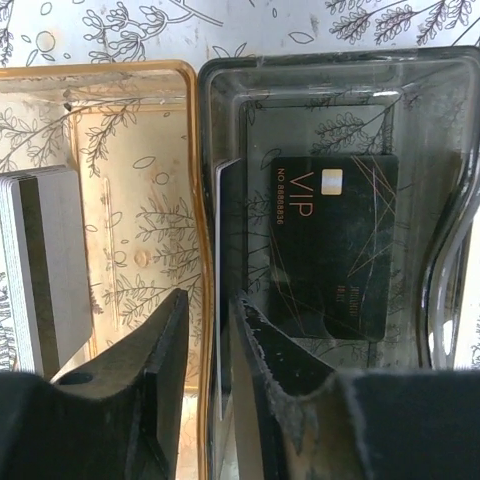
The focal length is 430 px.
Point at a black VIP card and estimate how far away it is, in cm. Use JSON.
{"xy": [333, 190], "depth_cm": 18.6}
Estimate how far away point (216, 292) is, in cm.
15.1
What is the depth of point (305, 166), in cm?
18.6
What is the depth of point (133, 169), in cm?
20.3
